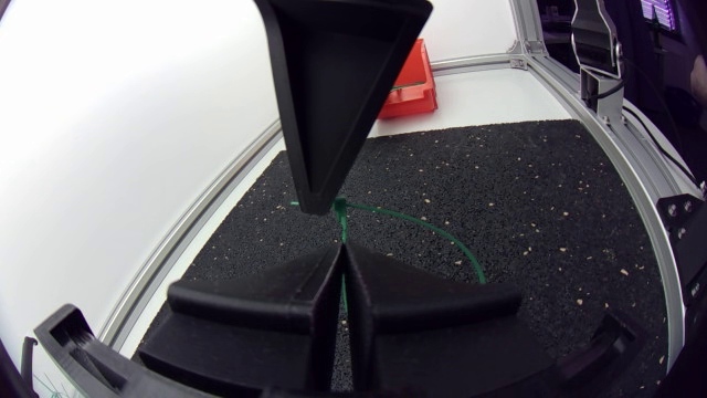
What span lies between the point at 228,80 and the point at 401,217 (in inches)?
21.90

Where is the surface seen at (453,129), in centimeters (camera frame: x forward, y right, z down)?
(36.2, 17.4, -7.9)

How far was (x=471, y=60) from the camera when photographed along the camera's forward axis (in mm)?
578

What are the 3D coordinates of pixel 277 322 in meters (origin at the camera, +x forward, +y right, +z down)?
(0.037, -0.011, 0.024)

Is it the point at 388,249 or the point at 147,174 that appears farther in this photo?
the point at 147,174

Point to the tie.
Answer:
[440, 229]

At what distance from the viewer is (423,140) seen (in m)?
0.367

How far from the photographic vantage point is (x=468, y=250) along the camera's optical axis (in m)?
0.197

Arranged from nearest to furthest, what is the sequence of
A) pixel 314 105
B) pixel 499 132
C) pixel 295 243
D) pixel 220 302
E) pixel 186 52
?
pixel 220 302 < pixel 314 105 < pixel 295 243 < pixel 499 132 < pixel 186 52

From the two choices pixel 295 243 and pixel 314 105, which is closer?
pixel 314 105

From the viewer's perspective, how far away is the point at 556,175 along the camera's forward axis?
0.210 m

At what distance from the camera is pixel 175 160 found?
0.436 meters

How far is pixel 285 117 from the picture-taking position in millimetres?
83

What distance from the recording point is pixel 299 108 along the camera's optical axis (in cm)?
8.4

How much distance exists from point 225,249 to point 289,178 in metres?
0.162

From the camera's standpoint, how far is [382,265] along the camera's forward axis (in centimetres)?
6.9

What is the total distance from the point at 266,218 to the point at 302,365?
343mm

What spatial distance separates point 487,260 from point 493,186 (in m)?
0.097
